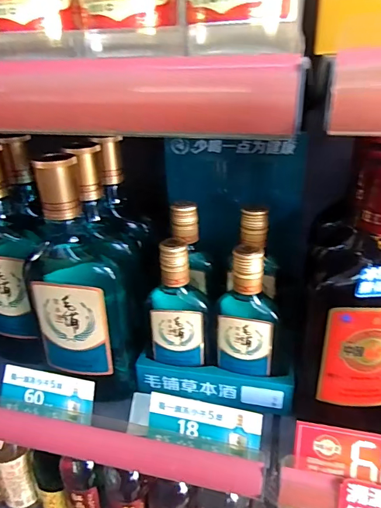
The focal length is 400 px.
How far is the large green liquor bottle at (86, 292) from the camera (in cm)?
38.0
